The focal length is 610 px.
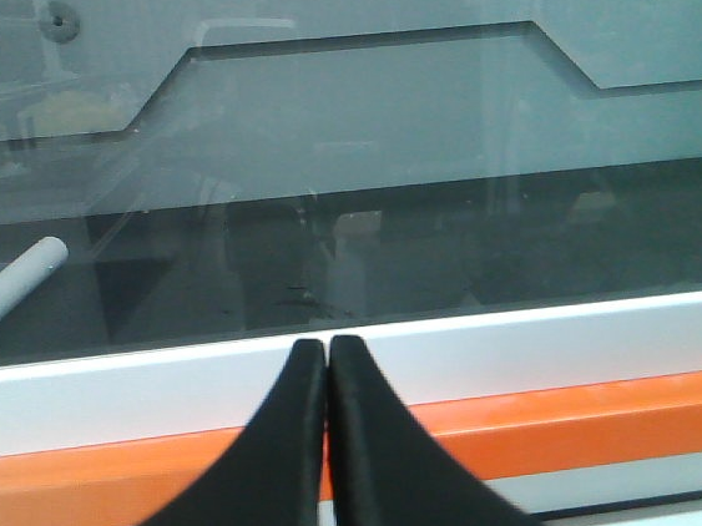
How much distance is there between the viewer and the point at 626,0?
2.959ft

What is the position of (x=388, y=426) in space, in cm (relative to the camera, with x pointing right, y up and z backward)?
(0.5, -2.2, -8.4)

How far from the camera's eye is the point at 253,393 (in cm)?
25.7

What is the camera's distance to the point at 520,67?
0.932 m

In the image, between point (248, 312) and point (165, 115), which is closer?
point (248, 312)

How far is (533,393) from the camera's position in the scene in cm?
27.3

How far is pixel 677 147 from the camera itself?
1.015 metres

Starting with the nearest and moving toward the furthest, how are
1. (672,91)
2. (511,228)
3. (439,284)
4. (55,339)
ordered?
1. (55,339)
2. (439,284)
3. (511,228)
4. (672,91)

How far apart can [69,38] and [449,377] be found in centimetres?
79.3

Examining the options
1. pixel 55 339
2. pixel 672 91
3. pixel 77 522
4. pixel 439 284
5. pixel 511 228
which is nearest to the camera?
pixel 77 522

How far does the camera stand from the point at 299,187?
0.962 m

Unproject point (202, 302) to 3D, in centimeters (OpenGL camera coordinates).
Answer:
(-14.6, -3.9, -59.8)

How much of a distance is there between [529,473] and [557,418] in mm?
25

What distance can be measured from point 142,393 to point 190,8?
0.724 meters

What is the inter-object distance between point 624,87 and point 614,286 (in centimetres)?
51.4

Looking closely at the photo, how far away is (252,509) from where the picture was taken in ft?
0.218

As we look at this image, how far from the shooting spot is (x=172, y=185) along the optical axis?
0.935 metres

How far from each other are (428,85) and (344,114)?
0.442 ft

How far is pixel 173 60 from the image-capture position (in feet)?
2.797

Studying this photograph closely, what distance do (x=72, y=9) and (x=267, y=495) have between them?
91.0 centimetres

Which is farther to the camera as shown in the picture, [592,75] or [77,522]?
[592,75]

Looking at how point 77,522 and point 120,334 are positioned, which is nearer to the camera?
point 77,522

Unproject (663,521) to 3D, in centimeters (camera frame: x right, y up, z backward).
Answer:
(14.0, -11.6, -28.9)
